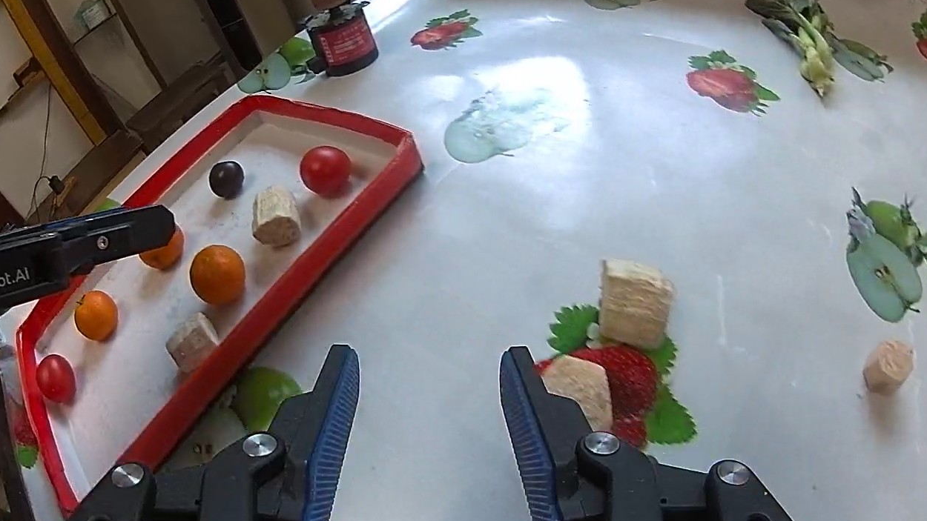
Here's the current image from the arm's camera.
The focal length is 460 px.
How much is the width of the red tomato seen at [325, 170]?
33 millimeters
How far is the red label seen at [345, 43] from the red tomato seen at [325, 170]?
181 millimeters
